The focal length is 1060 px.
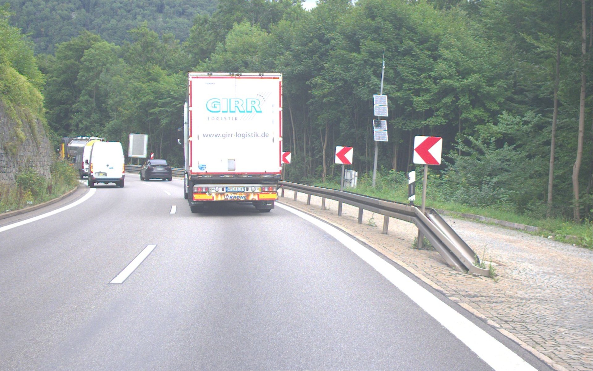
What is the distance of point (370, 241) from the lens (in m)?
20.2

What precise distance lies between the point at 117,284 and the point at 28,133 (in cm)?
2970

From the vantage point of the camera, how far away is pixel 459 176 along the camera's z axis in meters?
54.9

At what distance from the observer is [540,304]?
497 inches

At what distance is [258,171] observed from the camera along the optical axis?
1104 inches

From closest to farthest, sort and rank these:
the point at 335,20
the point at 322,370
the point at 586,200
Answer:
the point at 322,370
the point at 586,200
the point at 335,20

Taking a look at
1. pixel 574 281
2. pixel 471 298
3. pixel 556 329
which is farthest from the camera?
pixel 574 281

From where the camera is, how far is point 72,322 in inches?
400

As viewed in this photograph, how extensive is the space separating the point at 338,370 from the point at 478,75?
196ft

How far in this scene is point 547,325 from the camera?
1065 cm

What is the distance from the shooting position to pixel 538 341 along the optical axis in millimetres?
9437

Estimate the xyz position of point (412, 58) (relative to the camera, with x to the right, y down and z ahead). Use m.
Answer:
(7.64, -7.91, 68.47)

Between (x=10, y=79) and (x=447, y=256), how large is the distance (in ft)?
89.9

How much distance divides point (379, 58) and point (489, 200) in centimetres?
2291

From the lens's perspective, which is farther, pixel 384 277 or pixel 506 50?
pixel 506 50

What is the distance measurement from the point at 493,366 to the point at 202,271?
734 centimetres

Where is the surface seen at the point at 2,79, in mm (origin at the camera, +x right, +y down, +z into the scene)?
(-11192, -3881, 40539)

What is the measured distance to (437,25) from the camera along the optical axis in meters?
67.9

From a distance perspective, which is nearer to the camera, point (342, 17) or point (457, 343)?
point (457, 343)

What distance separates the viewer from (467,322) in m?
10.2

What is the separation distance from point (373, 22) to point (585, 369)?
207 feet

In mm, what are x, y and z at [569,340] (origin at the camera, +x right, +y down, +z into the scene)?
(2512, 1439, 9674)

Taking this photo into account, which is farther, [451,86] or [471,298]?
[451,86]
